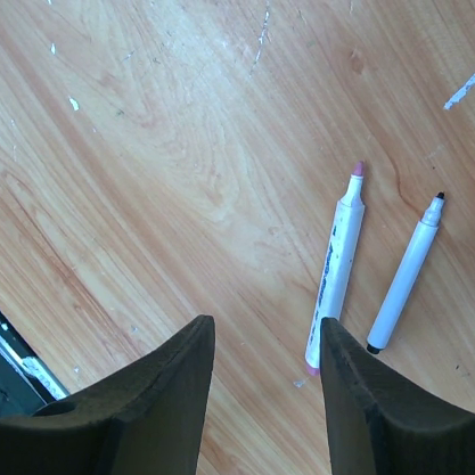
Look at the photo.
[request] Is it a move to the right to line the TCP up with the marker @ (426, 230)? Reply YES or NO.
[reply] YES
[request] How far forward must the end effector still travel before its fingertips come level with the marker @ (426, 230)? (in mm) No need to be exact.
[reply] 60
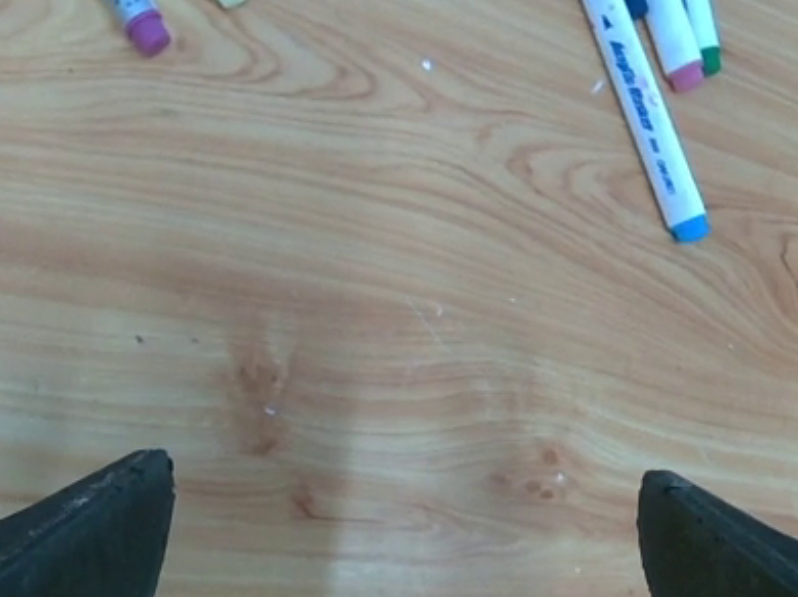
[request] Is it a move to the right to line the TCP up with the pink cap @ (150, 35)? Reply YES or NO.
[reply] NO
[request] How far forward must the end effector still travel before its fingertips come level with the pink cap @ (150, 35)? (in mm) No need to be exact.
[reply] 119
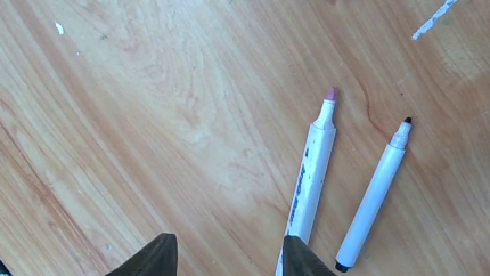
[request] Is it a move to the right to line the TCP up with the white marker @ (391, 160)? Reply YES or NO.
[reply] YES
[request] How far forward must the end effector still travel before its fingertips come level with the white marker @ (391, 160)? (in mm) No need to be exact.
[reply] 64
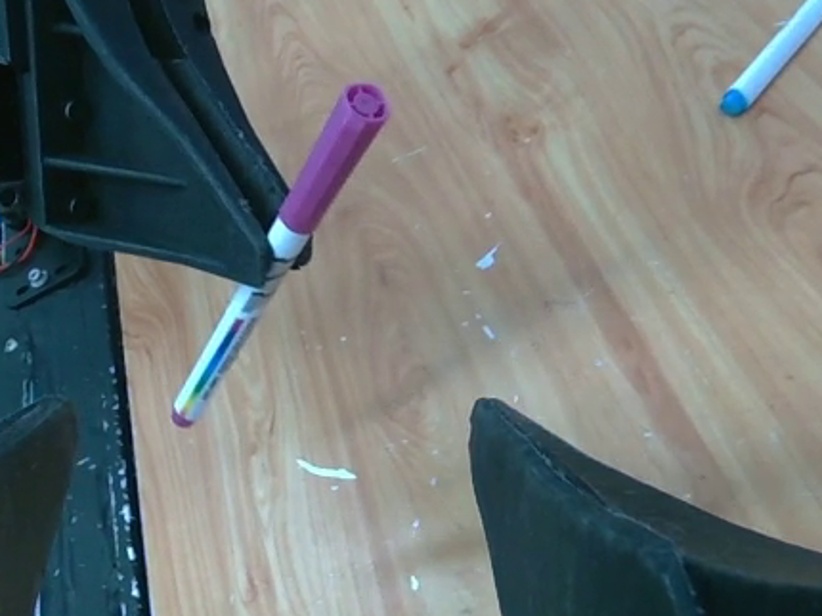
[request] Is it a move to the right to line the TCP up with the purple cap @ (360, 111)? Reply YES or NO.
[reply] YES
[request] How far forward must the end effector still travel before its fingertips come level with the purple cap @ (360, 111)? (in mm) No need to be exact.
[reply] 67
